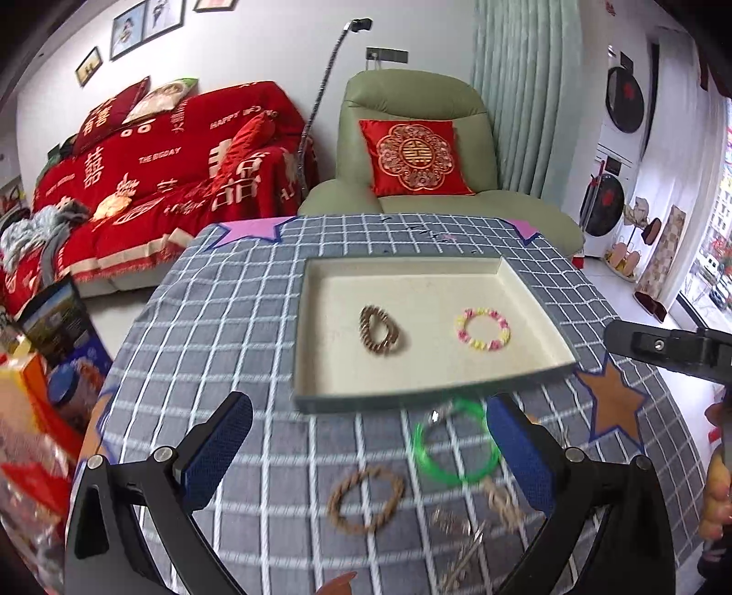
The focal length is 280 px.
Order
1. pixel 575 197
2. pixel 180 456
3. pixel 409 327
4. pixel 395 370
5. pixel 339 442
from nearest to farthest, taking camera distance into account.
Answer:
pixel 180 456 → pixel 339 442 → pixel 395 370 → pixel 409 327 → pixel 575 197

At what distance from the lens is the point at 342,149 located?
3.633 feet

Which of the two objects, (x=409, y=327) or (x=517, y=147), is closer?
(x=409, y=327)

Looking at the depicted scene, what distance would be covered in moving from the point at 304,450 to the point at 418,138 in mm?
1149

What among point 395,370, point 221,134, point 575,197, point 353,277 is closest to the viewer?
point 395,370

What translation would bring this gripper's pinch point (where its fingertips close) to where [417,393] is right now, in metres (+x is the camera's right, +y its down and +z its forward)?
(0.039, 0.029, 0.086)

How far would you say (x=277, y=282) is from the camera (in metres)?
0.374

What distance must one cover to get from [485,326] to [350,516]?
251 mm

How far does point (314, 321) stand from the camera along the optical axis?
0.314m

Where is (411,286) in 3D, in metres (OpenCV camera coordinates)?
(0.057, -0.035, 0.372)

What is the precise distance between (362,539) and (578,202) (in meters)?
1.595

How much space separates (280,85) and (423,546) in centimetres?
190.2

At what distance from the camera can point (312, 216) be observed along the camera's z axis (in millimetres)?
552

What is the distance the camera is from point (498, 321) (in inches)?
12.65

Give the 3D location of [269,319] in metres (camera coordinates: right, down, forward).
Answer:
(-0.118, 0.007, 0.320)

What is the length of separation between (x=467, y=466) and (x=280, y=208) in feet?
2.938

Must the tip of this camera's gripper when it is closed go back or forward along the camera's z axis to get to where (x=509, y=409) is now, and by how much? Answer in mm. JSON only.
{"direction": "back", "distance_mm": 41}

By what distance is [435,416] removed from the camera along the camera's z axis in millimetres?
230

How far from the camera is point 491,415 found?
0.101 m

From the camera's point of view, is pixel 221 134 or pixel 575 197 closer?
pixel 575 197

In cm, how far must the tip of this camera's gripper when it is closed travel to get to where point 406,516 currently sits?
12.4

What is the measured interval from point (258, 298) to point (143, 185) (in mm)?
1576

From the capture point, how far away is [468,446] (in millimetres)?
211

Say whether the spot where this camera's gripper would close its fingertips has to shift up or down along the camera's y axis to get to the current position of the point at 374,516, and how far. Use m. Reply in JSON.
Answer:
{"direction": "down", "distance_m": 0.114}

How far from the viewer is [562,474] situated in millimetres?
54

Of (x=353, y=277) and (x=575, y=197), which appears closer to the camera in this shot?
(x=353, y=277)

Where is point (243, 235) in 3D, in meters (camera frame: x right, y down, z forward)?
(-0.241, -0.150, 0.489)
